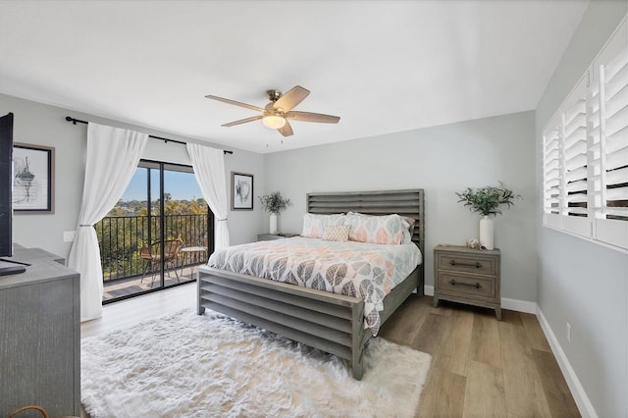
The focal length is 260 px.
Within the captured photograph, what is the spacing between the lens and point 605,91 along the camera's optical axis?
1.25m

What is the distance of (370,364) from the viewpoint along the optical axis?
212cm

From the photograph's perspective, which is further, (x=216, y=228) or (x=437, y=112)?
(x=216, y=228)

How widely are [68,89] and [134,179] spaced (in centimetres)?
156

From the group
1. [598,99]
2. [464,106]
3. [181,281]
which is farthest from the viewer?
[181,281]

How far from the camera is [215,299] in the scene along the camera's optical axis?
2.93m

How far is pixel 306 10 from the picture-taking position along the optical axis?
1582 millimetres

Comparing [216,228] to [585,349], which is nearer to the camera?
[585,349]

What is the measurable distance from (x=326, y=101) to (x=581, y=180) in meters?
2.28

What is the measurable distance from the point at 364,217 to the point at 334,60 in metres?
2.34

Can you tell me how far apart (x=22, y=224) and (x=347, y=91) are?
12.4 ft

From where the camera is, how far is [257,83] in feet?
8.21

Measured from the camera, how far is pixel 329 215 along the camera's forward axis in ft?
14.7

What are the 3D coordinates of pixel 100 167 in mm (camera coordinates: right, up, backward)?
(-2733, 534, -3303)

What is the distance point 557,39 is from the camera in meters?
1.84

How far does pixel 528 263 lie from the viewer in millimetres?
3152

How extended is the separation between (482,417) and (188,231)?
4889 millimetres

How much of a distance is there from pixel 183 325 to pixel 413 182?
358 centimetres

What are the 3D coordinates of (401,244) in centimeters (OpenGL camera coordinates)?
(118, -48, -346)

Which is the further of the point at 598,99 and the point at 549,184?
the point at 549,184

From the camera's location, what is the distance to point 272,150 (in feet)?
18.0

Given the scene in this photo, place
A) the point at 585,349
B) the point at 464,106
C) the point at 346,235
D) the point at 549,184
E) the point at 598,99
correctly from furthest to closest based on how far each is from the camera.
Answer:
the point at 346,235 → the point at 464,106 → the point at 549,184 → the point at 585,349 → the point at 598,99

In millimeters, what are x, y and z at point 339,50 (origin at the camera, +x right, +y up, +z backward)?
(193, 1219, -1984)
